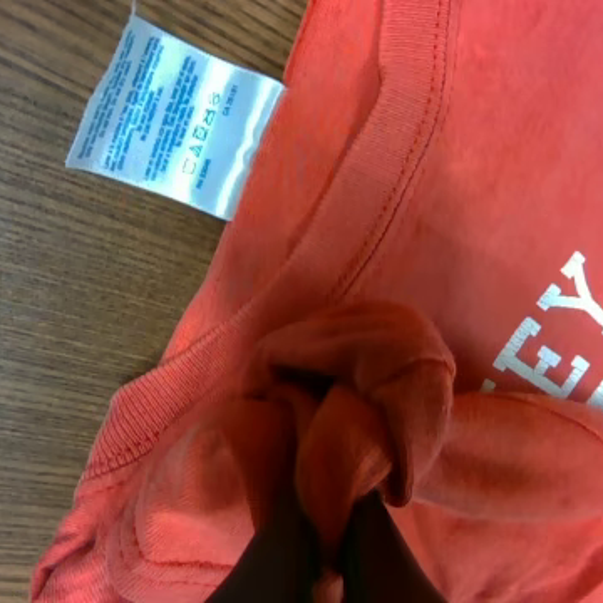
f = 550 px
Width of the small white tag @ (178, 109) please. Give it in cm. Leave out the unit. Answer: 3.7
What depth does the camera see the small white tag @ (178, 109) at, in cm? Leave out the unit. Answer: 12.3
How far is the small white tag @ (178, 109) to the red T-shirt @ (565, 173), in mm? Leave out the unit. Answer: 116
